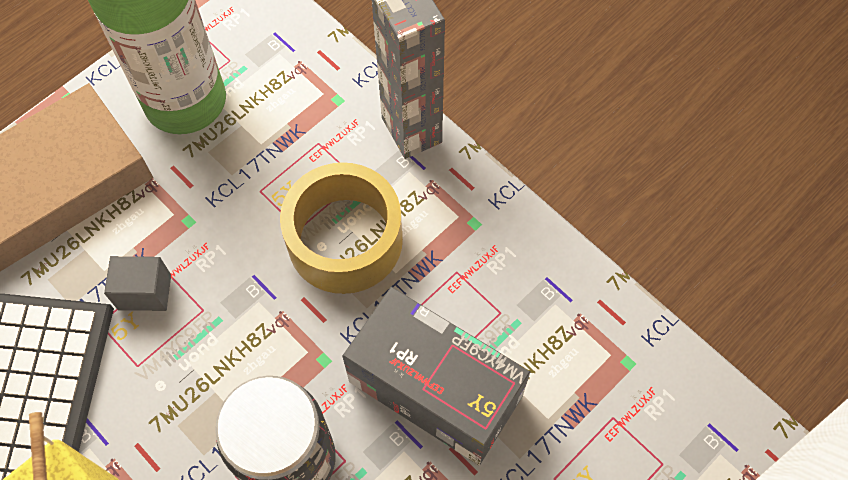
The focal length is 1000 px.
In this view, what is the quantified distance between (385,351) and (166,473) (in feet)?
0.655

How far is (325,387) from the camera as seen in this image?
79.8cm

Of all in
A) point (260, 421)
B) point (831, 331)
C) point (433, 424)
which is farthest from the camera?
point (831, 331)

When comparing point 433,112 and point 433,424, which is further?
point 433,112

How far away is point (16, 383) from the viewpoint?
784 mm

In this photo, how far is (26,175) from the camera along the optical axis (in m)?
0.835

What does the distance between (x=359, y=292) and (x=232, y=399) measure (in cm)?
18.2

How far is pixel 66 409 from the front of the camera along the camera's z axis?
0.775 metres

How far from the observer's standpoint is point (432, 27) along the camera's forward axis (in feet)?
2.378

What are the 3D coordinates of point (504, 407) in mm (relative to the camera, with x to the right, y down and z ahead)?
(58, 120, 718)

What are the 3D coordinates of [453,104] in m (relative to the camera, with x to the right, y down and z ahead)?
(0.059, -0.271, 1.999)

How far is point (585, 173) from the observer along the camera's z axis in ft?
6.345

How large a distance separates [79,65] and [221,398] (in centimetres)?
144.2

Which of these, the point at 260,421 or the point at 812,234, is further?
the point at 812,234

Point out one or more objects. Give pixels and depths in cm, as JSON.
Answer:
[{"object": "block", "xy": [138, 283], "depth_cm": 79.3}]

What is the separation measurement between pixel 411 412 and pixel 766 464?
27.7 centimetres

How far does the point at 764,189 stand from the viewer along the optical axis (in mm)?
1918

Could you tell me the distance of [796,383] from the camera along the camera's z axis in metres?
1.762
